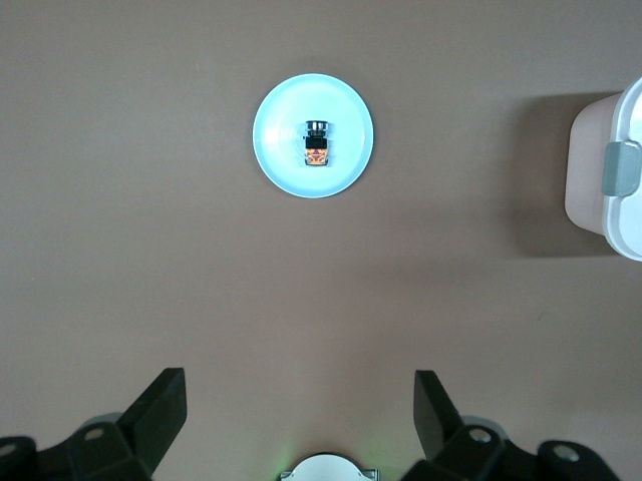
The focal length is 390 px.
> I want to know how far point [5, 136] is from the camera.
Options: 131 cm | 63 cm
63 cm
> Point [331, 322] and point [335, 389]: distance?
Options: 2 cm | 13 cm | 8 cm | 4 cm
13 cm
> What's the depth of point [623, 406] in this frame?
Options: 174 cm | 70 cm | 111 cm | 274 cm
70 cm
> Need depth of point [335, 389] from the camera.
Options: 15 cm | 71 cm | 25 cm | 42 cm
71 cm
